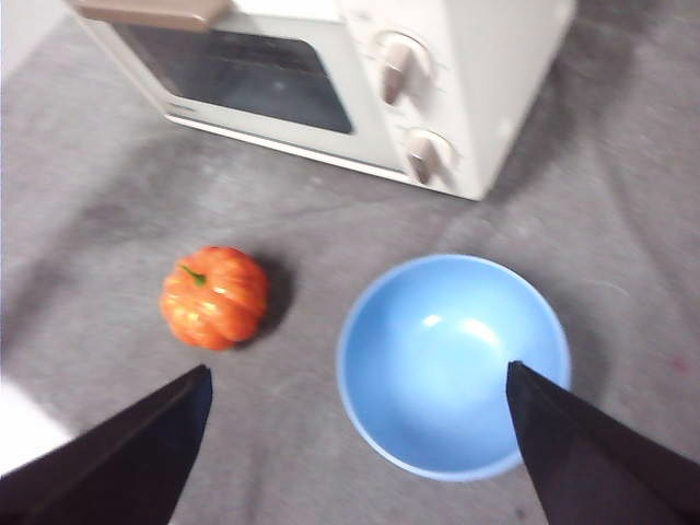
### In this image, which is closer: the spot at (582,207) or the spot at (658,416)?
spot at (658,416)

### dist the spot at (420,126) to the spot at (658,416)? In millimetres, please. Digits only.
222

### If I'm looking through this camera, how far away is the spot at (401,153)? In millimetres, please. Digits only.
352

